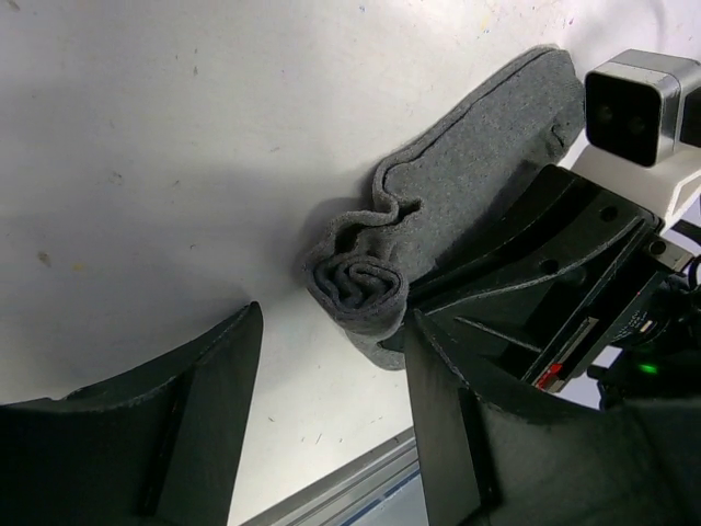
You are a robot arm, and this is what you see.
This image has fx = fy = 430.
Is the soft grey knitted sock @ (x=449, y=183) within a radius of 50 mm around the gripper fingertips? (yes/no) no
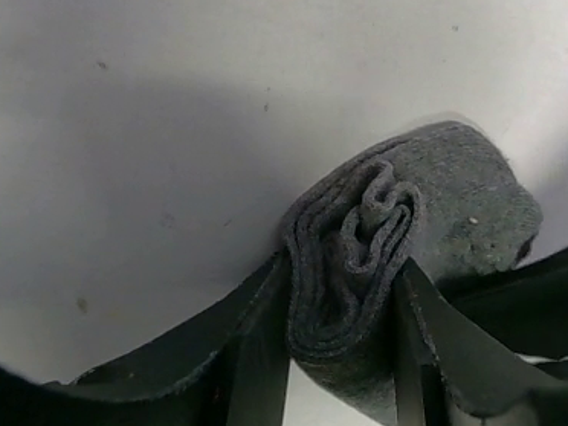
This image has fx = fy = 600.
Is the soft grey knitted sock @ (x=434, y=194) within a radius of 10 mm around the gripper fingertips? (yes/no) no
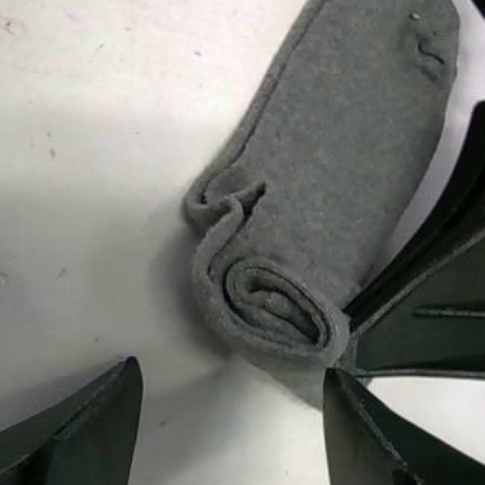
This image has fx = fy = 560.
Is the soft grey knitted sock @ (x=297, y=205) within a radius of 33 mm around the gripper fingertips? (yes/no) no
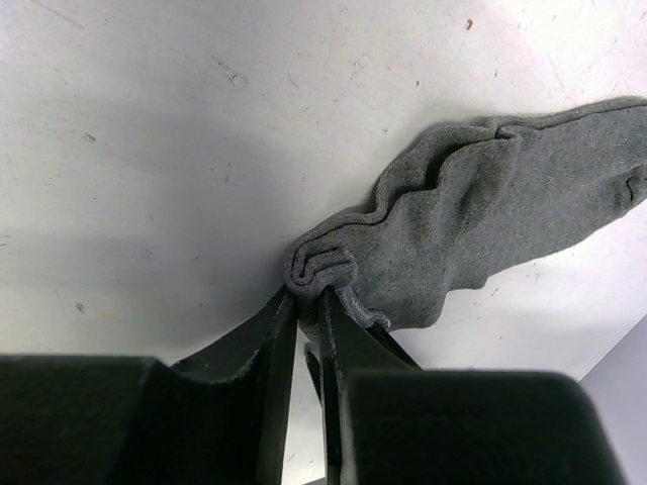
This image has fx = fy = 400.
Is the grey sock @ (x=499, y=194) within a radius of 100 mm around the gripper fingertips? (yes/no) yes
